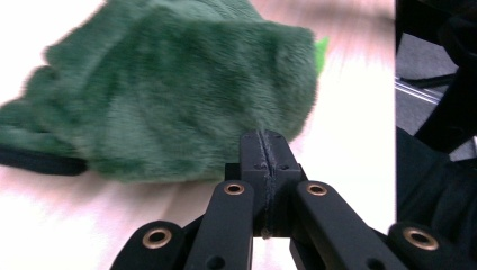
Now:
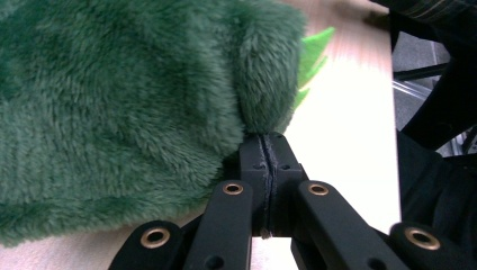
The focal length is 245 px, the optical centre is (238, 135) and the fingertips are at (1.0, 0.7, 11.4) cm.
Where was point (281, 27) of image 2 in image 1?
[299, 46]
